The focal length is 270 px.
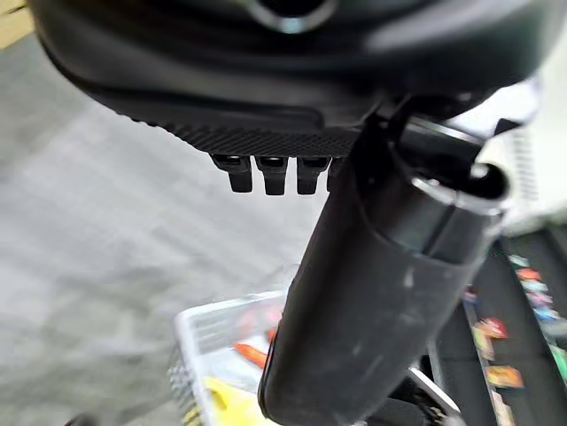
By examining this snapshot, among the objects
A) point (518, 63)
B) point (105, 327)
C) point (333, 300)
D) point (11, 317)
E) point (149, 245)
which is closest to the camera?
point (518, 63)

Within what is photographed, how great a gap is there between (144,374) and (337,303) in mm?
802

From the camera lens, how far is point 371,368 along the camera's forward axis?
0.243ft

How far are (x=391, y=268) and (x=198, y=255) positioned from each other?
92.2 centimetres

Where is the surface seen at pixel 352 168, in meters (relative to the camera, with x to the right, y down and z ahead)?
(0.012, -0.012, 0.059)

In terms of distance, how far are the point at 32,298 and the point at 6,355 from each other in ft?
0.36

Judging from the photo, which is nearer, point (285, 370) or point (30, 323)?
point (285, 370)

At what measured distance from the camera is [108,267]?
68.0 cm

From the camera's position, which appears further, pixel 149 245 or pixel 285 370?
pixel 149 245

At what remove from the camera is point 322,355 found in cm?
7.5

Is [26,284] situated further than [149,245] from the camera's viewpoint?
No

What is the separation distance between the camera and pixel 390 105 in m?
0.05

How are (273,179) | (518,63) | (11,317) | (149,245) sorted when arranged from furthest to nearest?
(149,245) > (11,317) > (273,179) > (518,63)

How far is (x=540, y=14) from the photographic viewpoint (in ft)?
0.12

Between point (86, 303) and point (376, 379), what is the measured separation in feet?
2.48

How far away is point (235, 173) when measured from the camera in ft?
0.45

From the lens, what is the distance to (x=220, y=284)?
3.080ft

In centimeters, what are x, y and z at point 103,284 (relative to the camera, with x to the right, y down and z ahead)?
(-47.4, 14.6, 65.9)

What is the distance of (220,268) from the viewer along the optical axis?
3.153 feet

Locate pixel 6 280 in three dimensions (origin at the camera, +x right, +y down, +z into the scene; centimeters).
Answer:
(-57.5, 10.9, 52.4)

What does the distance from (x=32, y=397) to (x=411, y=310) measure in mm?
759

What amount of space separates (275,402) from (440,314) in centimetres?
7.0

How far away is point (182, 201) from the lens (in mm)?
918
